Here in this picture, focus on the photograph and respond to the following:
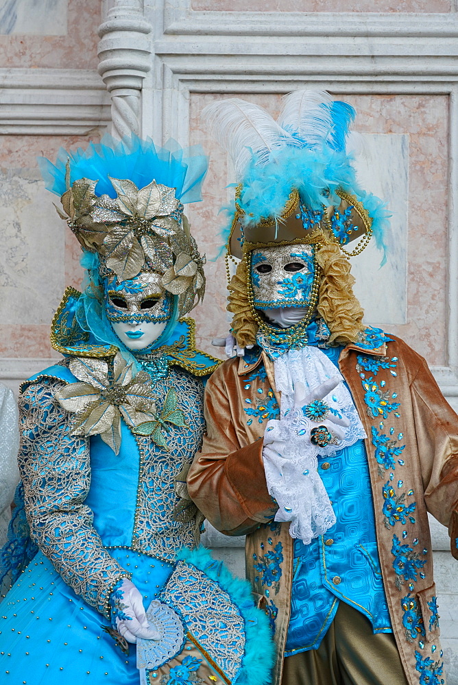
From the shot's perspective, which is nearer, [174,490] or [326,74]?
[174,490]

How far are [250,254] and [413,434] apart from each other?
78 centimetres

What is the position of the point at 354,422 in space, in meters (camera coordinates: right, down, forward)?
(0.38, 0.24, 2.54)

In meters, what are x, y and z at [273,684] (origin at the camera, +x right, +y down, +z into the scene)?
(0.13, 1.02, 2.47)

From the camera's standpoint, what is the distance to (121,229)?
260 centimetres

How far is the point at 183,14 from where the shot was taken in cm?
362

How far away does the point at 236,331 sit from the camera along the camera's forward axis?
2.77 metres

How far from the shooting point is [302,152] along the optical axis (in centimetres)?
261

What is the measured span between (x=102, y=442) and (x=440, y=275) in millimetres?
1773

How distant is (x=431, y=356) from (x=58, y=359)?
5.54 feet

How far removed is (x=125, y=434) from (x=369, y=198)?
1125 mm

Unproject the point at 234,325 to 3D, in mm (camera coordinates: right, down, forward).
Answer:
(17, -59, 2789)

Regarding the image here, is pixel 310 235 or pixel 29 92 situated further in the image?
pixel 29 92

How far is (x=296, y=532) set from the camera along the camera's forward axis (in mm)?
2414

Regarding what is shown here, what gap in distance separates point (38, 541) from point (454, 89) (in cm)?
256

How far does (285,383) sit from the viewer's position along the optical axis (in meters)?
2.62

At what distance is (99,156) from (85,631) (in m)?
1.48

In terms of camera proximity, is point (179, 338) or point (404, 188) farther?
point (404, 188)

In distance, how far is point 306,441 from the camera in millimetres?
2385

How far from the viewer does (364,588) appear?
8.18 ft

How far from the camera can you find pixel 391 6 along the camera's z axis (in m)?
3.65
